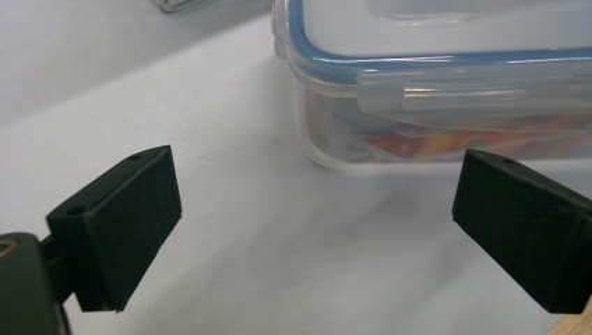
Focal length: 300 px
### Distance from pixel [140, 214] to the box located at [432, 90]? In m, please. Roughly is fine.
0.09 meters.

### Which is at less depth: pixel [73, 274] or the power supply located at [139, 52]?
Not in the image.

